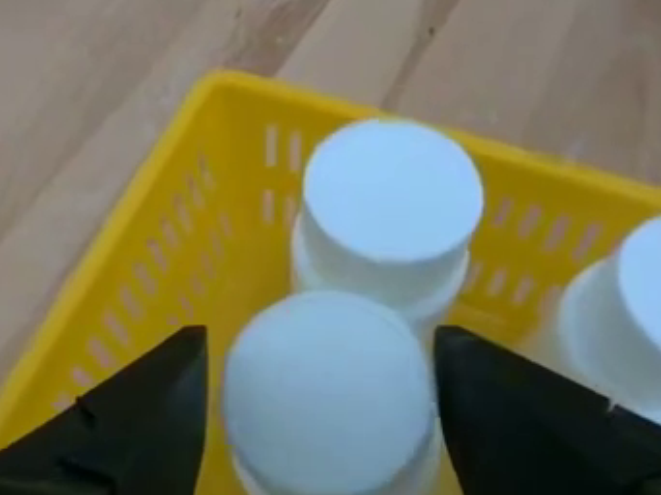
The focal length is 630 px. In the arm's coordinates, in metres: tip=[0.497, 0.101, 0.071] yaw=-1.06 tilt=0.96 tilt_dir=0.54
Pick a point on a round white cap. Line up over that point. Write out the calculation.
Round white cap: at (329, 397)
Going straight down, the gripper lands at: (318, 349)
Gap right in the image ≈ 0.001 m
Gap up in the image ≈ -0.011 m
Image right, in the arm's axes = (cos(yaw), sin(yaw)) = (cos(-1.06), sin(-1.06)) = (0.489, -0.872)
Image up, in the arm's axes = (-sin(yaw), cos(yaw)) = (0.872, 0.489)
Move = gap right × image right + gap up × image up = 0.001 × (0.489, -0.872) + (-0.011) × (0.872, 0.489) = (-0.009, -0.006) m
Target = tip + move = (0.497, 0.101) + (-0.009, -0.006) = (0.488, 0.095) m
Distance to move = √((-0.009)² + (-0.006)²) = 0.011 m
Lined up already (within 0.02 m)? 0.011 < 0.02, so yes
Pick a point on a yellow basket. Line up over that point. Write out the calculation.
Yellow basket: at (184, 265)
Going straight down, the gripper lands at: (318, 349)
Gap right in the image ≈ -0.032 m
Gap up in the image ≈ 0.045 m
Image right, in the arm's axes = (cos(yaw), sin(yaw)) = (cos(-1.06), sin(-1.06)) = (0.489, -0.872)
Image up, in the arm's axes = (-sin(yaw), cos(yaw)) = (0.872, 0.489)
Move = gap right × image right + gap up × image up = -0.032 × (0.489, -0.872) + 0.045 × (0.872, 0.489) = (0.024, 0.050) m
Target = tip + move = (0.497, 0.101) + (0.024, 0.050) = (0.521, 0.151) m
Distance to move = √(0.024² + 0.050²) = 0.055 m
Lined up already (within 0.02 m)? 0.055 ≥ 0.02, so no
